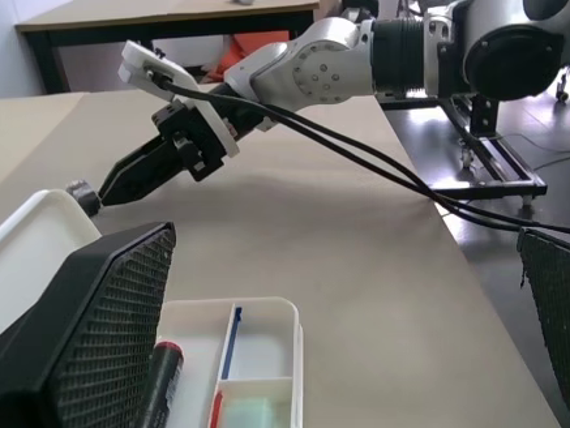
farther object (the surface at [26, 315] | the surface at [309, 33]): The surface at [309, 33].
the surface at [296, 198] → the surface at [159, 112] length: 13.0 cm.
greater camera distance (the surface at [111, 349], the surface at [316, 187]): The surface at [316, 187].
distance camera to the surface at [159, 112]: 41.5 cm.
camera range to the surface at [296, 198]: 43.1 cm.
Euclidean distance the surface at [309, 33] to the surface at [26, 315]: 37.3 cm.
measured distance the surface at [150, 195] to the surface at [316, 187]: 14.6 cm.
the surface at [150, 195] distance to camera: 45.9 cm.
